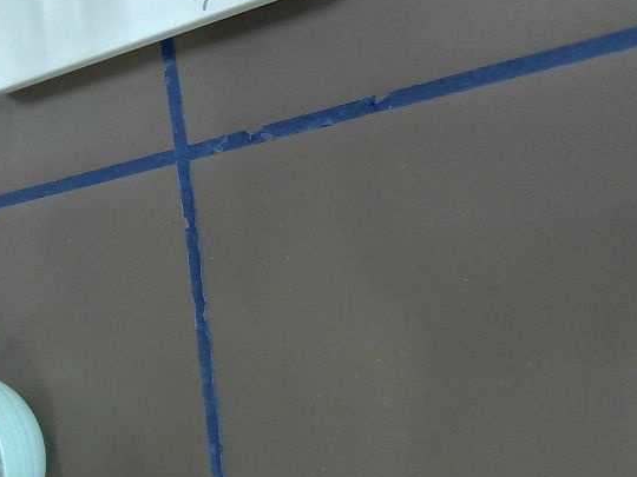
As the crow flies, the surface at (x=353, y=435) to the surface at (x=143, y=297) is 0.163 metres.
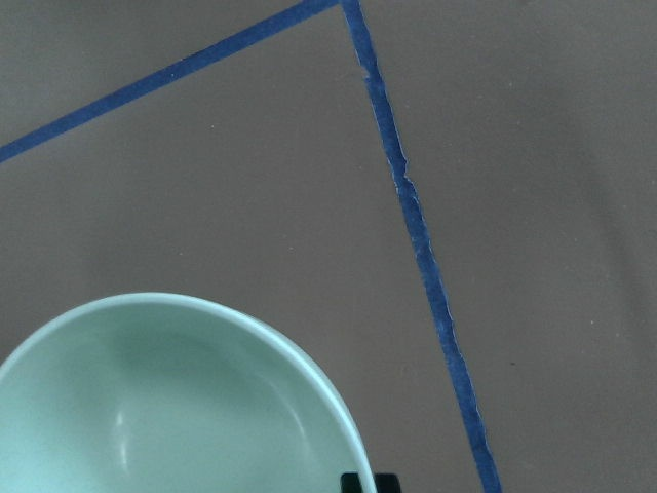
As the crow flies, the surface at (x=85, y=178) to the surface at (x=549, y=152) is 0.281 metres.
